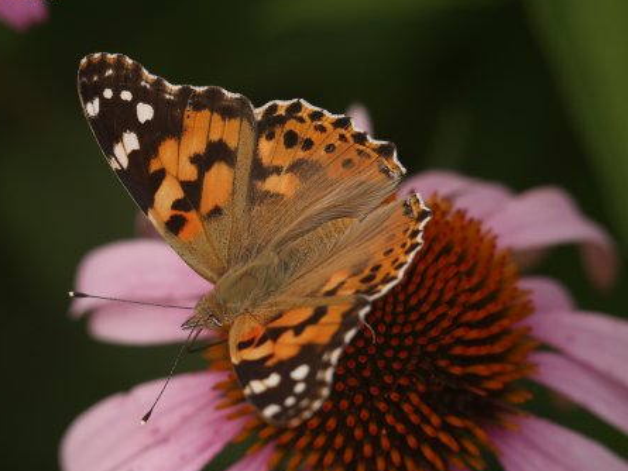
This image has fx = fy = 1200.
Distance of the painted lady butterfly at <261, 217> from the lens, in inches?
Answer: 4.8in.
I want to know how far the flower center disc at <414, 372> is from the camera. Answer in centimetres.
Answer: 11.2cm.
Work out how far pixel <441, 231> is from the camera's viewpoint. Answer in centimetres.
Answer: 11.6cm.
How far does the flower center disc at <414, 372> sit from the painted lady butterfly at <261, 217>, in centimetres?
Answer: 2.3cm.
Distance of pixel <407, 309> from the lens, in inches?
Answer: 4.5in.
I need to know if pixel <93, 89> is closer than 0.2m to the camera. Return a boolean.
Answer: True
